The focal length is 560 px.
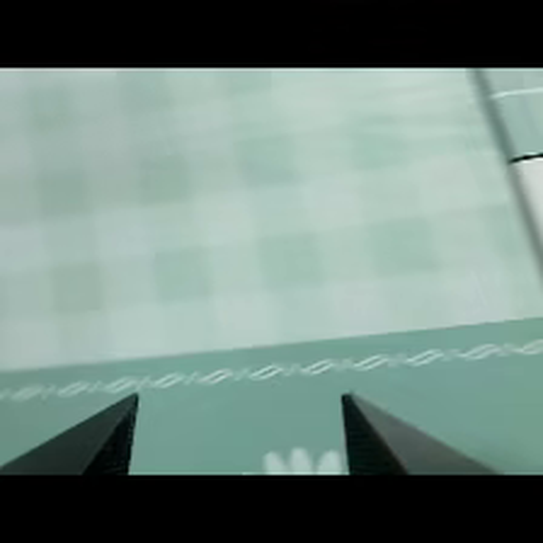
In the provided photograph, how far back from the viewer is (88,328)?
411mm

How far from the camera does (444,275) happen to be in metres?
0.39

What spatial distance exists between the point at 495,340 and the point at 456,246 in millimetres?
70

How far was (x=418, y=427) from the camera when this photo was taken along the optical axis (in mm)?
368

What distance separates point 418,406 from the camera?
0.37 metres

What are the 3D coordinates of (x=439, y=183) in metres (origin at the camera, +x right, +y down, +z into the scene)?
(0.146, -0.085, 0.398)

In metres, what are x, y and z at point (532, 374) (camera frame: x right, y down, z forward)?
(0.193, 0.047, 0.364)

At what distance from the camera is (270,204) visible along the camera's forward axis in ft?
1.35

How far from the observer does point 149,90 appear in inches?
17.49

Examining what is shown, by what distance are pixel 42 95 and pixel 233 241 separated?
0.20 meters

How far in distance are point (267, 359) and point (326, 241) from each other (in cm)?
9.5

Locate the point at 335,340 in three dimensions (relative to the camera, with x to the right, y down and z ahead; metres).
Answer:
(0.069, 0.027, 0.386)

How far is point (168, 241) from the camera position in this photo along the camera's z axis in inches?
16.36

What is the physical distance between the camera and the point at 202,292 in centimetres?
40.5

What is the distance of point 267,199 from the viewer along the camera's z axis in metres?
0.41

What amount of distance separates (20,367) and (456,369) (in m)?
0.31

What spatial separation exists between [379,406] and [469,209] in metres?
0.15

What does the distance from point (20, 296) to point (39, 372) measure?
2.36 inches
